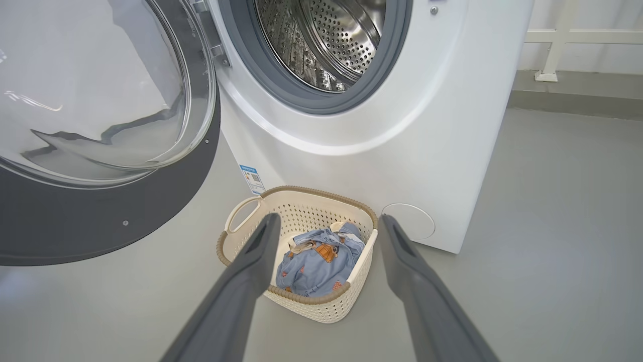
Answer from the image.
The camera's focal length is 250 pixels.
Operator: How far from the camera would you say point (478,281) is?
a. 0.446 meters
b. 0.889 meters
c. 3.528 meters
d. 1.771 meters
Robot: a
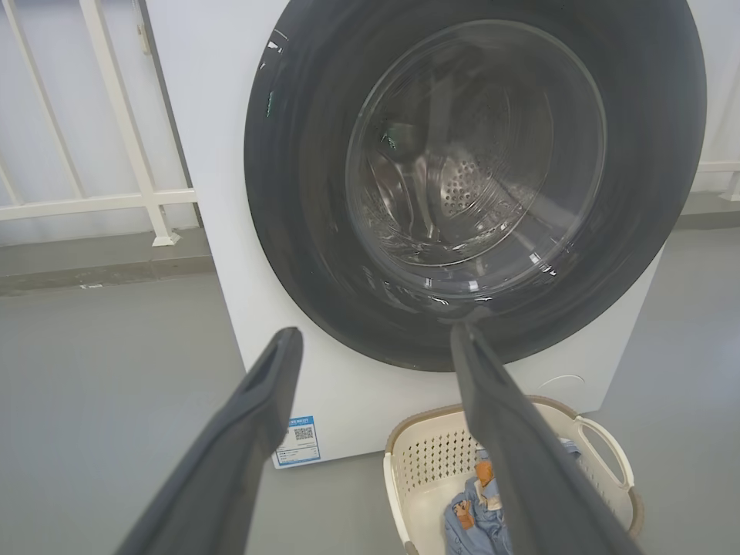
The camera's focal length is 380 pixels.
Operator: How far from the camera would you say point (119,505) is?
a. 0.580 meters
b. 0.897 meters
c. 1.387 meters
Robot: a
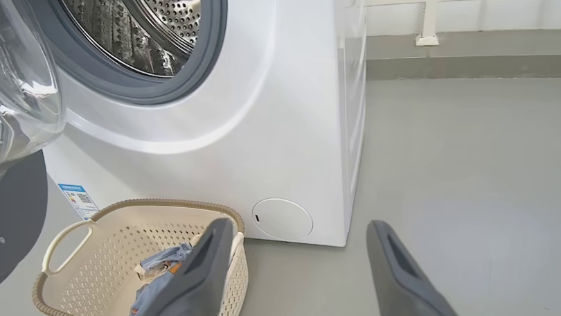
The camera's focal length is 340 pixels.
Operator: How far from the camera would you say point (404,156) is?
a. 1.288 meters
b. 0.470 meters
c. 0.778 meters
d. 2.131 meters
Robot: c
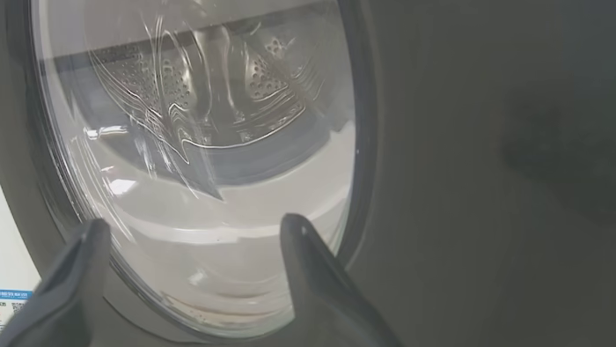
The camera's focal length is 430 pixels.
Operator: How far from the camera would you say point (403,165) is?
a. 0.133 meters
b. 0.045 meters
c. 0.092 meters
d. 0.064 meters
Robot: a
